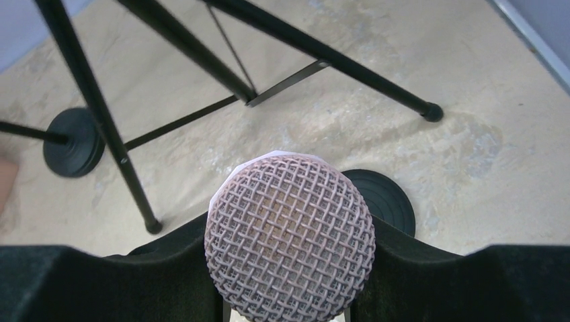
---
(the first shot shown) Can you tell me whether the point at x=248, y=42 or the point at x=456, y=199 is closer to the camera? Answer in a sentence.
I'd say the point at x=456, y=199.
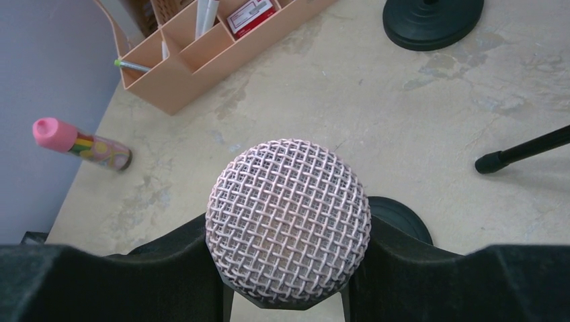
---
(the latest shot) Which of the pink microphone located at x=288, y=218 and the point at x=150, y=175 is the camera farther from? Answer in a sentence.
The point at x=150, y=175 is further.
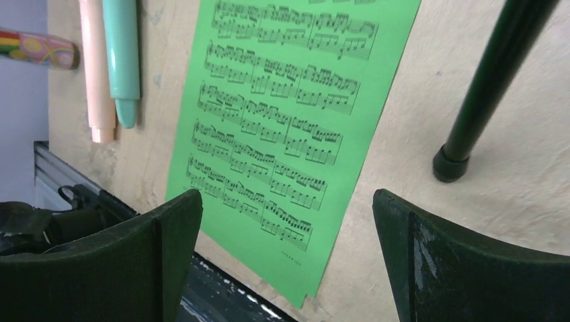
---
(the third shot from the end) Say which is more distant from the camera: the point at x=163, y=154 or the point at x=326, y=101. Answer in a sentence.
The point at x=163, y=154 is further.
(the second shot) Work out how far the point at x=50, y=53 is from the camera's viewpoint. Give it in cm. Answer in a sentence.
I'd say 49.2 centimeters.
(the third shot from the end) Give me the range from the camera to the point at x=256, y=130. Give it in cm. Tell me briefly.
36.9 centimeters or so.
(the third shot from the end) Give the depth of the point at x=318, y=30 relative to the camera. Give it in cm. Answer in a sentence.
That's 36.5 centimeters.
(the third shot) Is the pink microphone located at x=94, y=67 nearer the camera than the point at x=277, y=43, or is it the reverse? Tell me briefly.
Looks like the point at x=277, y=43.
